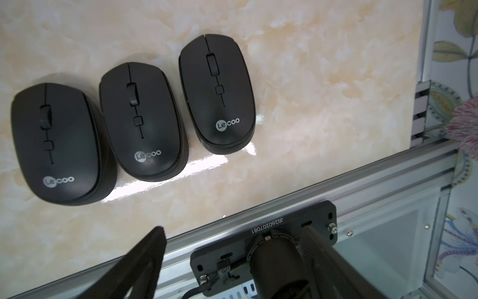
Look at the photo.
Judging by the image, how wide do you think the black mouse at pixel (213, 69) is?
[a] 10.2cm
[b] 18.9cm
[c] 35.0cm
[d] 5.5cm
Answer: d
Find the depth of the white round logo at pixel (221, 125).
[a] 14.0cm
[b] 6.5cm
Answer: a
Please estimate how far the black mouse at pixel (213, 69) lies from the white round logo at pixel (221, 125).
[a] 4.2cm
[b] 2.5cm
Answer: a
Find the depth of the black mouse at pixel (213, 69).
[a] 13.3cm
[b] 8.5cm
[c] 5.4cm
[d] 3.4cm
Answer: a
